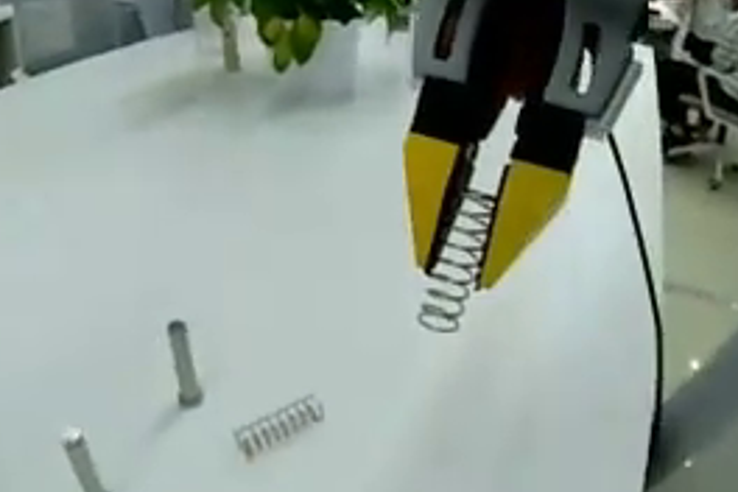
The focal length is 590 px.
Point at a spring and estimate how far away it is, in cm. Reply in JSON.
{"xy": [306, 412], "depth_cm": 33.6}
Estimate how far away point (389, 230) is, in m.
0.533
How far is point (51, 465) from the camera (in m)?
0.296
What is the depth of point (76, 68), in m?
1.140
